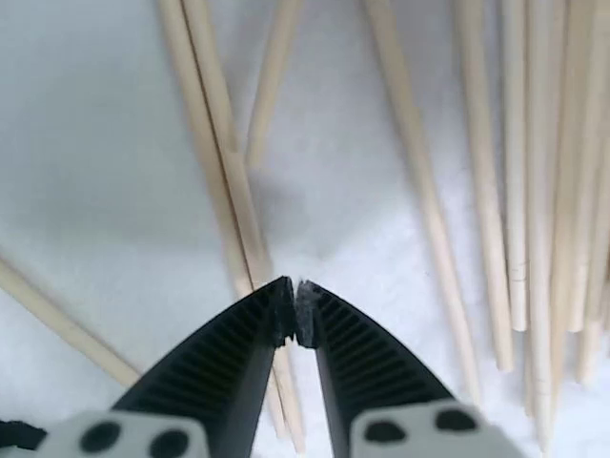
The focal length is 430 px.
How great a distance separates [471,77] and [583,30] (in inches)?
1.22

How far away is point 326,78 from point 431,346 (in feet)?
0.328

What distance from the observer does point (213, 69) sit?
0.392ft

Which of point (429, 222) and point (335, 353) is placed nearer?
point (335, 353)

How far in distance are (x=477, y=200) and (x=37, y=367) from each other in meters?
0.166

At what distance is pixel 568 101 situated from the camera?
0.123 meters

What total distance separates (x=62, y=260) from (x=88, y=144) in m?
0.041

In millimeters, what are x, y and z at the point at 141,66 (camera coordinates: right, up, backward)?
(-48, 45, -119)

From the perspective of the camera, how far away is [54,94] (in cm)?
12.1

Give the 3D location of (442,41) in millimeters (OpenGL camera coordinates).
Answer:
(35, 51, -117)

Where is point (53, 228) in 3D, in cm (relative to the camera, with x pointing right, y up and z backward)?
(-8.3, 0.0, -13.7)

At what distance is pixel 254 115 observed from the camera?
125mm

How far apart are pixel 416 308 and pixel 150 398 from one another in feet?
0.308

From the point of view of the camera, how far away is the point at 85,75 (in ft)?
0.393

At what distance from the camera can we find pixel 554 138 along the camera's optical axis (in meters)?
0.127

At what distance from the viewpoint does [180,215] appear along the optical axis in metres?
0.136

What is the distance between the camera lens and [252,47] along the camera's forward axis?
0.118 meters

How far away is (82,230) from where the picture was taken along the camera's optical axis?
0.450 ft

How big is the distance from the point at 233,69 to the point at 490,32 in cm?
7.0

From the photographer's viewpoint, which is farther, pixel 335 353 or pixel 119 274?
pixel 119 274
